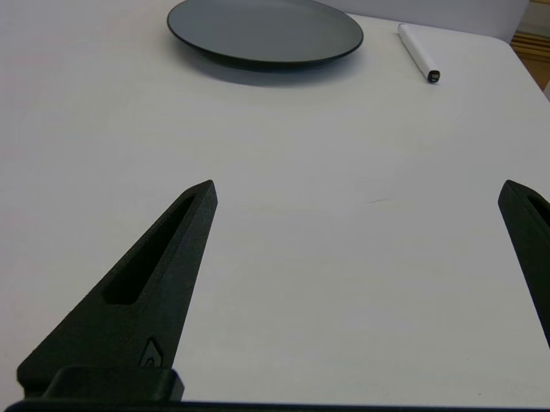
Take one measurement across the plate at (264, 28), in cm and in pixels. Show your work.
Actual size ≈ 21.7 cm
Edges: (172, 32), (362, 32)
Size in the image = 362 - 172 = 190 px
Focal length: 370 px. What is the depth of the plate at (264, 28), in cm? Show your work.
Depth = focal length × actual size / size in the image = 370 × 21.7 / 190 = 42.3 cm
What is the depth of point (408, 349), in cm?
18.4
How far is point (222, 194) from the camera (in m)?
0.25
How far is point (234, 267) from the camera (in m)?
0.21
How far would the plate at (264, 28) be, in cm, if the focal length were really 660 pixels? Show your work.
Depth = focal length × actual size / size in the image = 660 × 21.7 / 190 = 75.4 cm
